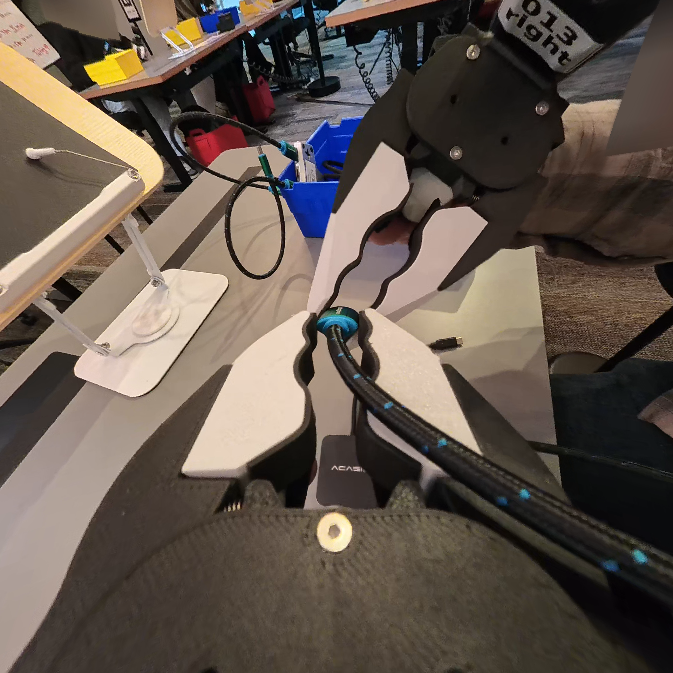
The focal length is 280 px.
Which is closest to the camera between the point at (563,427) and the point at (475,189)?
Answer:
point at (475,189)
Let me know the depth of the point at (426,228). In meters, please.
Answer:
0.143
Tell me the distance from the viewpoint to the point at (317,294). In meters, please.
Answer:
0.153
